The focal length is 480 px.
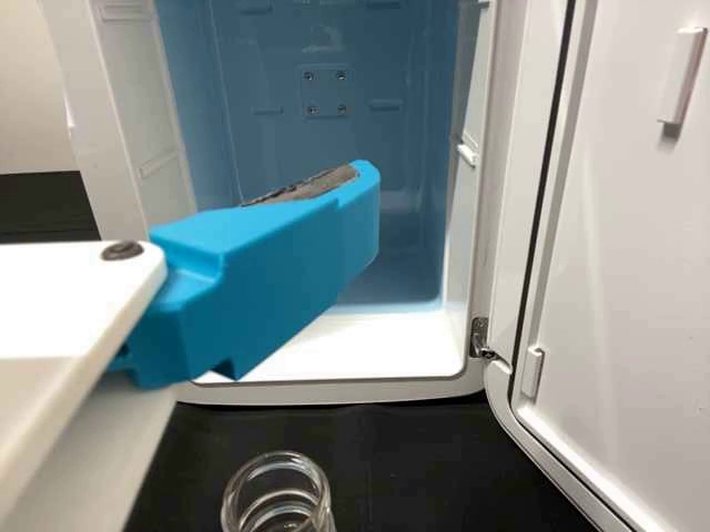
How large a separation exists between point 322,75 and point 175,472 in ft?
1.184

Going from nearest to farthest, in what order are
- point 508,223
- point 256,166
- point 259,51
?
point 508,223 → point 259,51 → point 256,166

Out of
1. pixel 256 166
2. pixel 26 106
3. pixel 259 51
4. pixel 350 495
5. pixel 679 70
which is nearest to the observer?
pixel 679 70

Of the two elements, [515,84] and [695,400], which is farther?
[515,84]

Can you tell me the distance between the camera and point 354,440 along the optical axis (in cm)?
35.2

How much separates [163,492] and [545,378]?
10.14 inches

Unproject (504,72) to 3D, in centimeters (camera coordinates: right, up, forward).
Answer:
(8.2, 10.4, 26.1)

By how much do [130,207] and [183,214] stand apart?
0.208 ft

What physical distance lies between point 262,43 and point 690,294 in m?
0.396

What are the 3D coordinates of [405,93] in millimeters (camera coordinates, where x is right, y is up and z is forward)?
(53, 168, 470)

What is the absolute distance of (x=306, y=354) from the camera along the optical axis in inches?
15.63

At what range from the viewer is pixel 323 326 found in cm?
42.7

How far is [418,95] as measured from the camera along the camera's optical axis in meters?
0.469

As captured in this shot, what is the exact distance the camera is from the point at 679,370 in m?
0.214

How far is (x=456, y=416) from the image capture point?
1.205 ft

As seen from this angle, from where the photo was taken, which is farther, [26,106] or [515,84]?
[26,106]

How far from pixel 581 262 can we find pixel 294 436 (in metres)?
0.232

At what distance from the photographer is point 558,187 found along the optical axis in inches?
9.85

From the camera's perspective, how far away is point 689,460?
0.219 meters

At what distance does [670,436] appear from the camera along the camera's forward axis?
0.738 ft

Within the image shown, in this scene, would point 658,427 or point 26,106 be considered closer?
point 658,427

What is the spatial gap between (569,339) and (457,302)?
106mm

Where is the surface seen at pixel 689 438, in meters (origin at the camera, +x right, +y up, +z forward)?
(0.150, -0.076, 0.216)
